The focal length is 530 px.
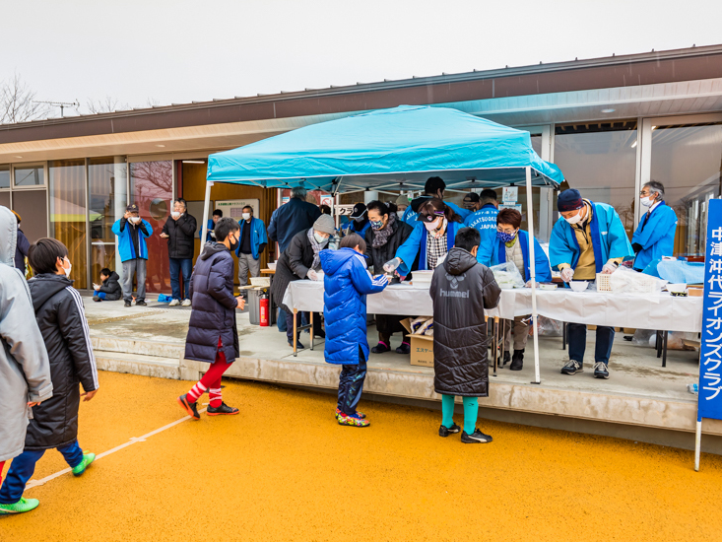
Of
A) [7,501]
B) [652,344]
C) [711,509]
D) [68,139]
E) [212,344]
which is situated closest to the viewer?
[7,501]

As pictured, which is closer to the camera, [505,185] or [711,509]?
[711,509]

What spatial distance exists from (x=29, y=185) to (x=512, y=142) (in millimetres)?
10408

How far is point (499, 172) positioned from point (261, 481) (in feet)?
16.5

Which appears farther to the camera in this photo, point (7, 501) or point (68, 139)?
point (68, 139)

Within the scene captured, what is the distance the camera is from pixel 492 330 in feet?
16.3

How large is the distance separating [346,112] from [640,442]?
5321 mm

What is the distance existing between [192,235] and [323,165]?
14.3ft

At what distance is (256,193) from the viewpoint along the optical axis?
10001mm

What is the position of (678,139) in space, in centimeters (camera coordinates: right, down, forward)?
(398, -166, 716)

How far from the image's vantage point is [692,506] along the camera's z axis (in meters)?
3.37

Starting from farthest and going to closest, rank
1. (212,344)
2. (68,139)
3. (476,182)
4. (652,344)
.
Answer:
(68,139) → (476,182) → (652,344) → (212,344)

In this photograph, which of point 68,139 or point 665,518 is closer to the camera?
point 665,518

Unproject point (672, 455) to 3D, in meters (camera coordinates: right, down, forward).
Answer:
(2.24, 1.34, 4.11)

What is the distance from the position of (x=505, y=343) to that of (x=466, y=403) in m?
1.47

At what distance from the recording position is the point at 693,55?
6207mm

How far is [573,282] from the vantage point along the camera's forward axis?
15.9 ft

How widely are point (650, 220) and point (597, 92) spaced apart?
231 centimetres

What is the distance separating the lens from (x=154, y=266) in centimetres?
1005

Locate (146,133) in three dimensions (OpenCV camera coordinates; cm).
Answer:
(-368, -235, 873)

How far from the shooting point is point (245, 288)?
7.17 m

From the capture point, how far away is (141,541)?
2661mm

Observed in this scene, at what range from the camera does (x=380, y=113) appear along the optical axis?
249 inches
